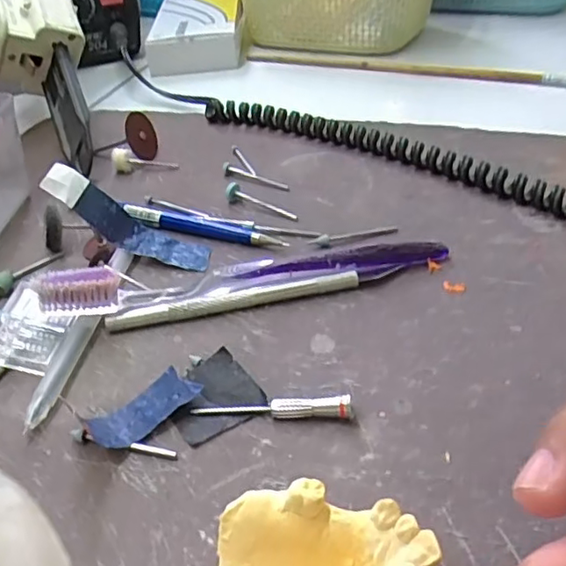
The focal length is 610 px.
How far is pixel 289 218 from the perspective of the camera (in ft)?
1.095

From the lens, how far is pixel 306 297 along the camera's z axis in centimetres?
28.1

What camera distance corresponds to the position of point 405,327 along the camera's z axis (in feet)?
0.872

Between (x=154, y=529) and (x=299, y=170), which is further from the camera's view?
(x=299, y=170)

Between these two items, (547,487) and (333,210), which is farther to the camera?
(333,210)

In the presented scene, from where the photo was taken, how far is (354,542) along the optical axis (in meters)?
0.176

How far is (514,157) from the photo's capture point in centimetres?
37.6

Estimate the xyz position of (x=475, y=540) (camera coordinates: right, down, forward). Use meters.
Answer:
(0.057, 0.078, 0.191)

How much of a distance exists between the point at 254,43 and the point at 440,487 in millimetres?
467

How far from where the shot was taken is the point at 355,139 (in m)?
0.390

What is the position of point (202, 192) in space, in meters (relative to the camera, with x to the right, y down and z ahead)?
(-0.049, -0.054, 0.361)

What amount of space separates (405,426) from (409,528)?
0.186ft

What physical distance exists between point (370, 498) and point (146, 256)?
0.163m

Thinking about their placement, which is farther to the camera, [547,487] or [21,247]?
[21,247]

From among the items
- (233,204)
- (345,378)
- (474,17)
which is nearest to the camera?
(345,378)

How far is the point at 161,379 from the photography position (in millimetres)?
240

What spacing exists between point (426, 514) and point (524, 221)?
0.591 feet

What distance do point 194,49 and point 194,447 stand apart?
393mm

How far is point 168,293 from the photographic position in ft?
0.899

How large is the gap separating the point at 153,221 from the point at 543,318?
0.641 feet

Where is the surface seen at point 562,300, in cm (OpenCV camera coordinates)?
(11.8, 0.8, 27.5)

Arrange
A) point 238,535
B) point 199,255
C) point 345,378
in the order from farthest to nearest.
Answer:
point 199,255 > point 345,378 > point 238,535

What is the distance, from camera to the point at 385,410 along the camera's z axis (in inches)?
9.09
